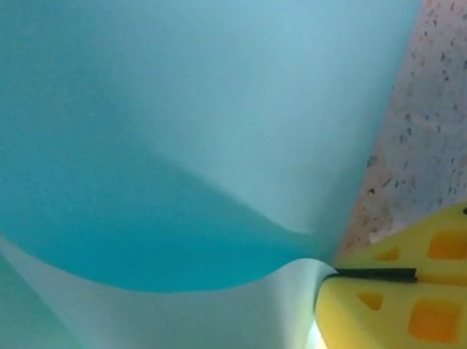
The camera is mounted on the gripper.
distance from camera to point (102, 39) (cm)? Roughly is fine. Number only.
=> 8
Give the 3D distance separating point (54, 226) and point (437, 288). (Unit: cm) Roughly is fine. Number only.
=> 7
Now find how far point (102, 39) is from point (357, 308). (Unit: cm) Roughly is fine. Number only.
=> 7
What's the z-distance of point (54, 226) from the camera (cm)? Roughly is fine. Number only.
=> 9
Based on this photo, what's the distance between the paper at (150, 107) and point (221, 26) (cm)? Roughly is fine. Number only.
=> 2
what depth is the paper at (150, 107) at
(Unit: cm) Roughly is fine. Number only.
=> 9
